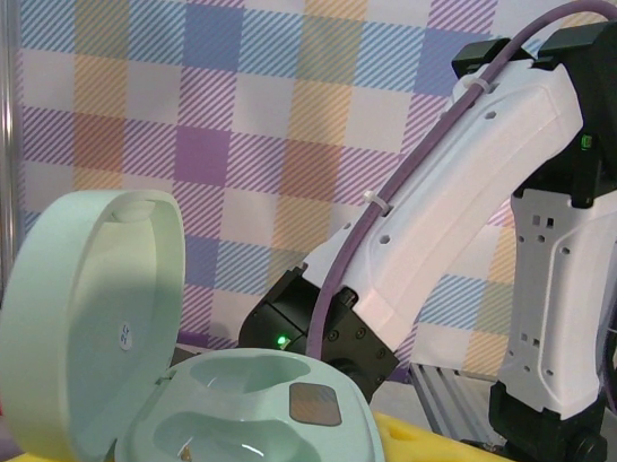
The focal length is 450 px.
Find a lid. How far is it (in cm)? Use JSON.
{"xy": [93, 339], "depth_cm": 7.2}
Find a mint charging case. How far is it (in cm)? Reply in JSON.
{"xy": [255, 451], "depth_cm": 6.8}
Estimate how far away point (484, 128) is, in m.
0.243
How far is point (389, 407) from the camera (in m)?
0.617
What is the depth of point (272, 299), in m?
0.273
